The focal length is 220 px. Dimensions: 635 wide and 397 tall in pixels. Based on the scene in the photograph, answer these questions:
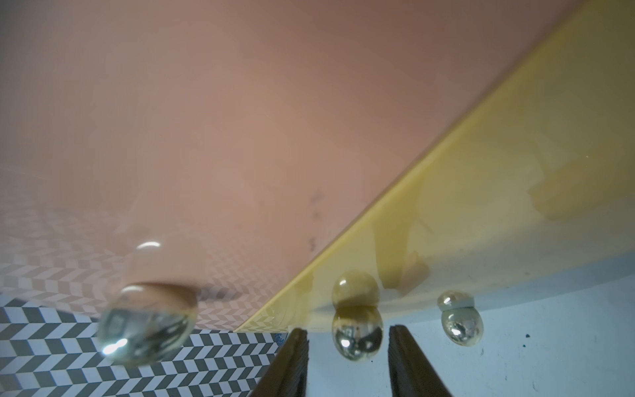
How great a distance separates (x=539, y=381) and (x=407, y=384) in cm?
13.6

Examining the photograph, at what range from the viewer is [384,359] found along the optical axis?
24.3 centimetres

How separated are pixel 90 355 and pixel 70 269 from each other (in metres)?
0.59

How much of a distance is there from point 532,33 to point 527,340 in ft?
0.65

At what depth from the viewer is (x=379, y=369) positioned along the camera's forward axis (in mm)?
245

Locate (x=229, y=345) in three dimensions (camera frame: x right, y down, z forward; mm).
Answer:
(-241, 311, 528)

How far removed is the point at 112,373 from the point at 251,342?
0.851 feet

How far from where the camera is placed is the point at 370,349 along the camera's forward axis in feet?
0.29

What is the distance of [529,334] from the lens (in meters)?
0.14

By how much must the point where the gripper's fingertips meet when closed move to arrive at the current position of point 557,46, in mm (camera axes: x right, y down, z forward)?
(11, -62, -79)

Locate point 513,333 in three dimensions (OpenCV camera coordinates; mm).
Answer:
(126, 82, 153)

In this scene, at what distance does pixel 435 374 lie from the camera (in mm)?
65

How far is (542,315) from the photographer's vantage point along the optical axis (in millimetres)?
142

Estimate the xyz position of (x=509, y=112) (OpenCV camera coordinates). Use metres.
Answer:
(0.017, -0.008, 0.021)

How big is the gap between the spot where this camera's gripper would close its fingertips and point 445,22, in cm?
10.1

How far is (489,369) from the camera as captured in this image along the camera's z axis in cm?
16.0

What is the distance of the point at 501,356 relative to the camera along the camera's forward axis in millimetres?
156

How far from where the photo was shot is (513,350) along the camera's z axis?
0.495ft
